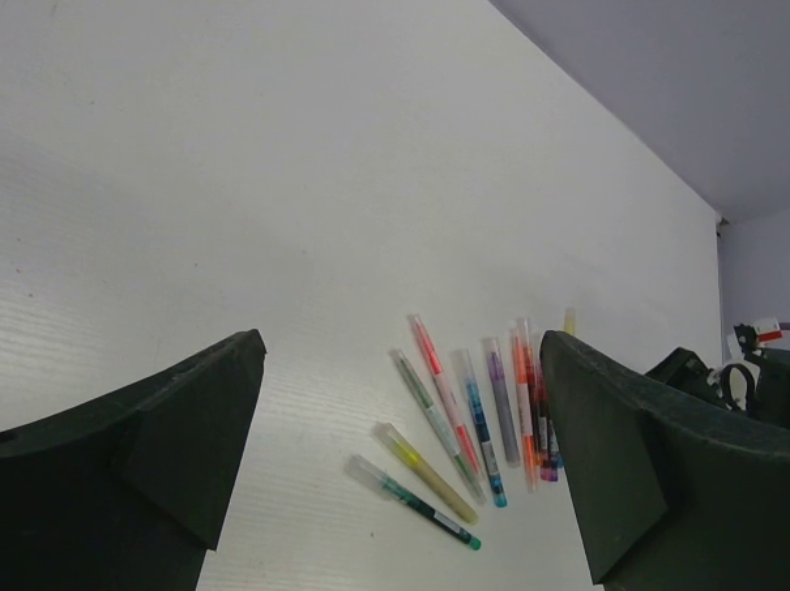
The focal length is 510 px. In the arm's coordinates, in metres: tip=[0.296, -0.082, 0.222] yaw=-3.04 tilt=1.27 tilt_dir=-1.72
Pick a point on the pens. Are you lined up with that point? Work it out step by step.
Pens: at (421, 390)
Spot straight below the gripper: (197, 392)
Offset right in the picture: about 0.169 m
Offset up in the picture: about 0.010 m
Picture right, in the arm's axes = (cos(yaw), sin(yaw)) = (cos(-3.04), sin(-3.04)) = (-0.995, -0.101)
Picture up, in the arm's axes = (-sin(yaw), cos(yaw)) = (0.101, -0.995)
Move = offset right * picture right + offset up * picture up = 0.169 * (-0.995, -0.101) + 0.010 * (0.101, -0.995) = (-0.167, -0.027) m
Goal = tip + move = (0.296, -0.082) + (-0.167, -0.027) = (0.129, -0.109) m
Length of the move = sqrt((-0.167)^2 + (-0.027)^2) = 0.169 m
Lined up (within 0.02 m)? 0.169 >= 0.02, so no
